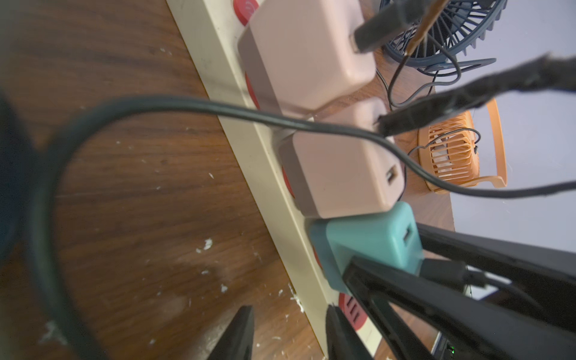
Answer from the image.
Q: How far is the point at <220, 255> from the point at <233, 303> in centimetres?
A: 2.8 cm
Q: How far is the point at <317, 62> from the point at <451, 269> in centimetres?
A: 10.9 cm
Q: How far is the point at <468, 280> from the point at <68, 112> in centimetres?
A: 19.0 cm
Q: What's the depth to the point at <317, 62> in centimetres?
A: 7.7 cm
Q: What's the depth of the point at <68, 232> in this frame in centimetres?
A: 7.9 cm
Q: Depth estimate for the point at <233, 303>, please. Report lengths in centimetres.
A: 12.0 cm
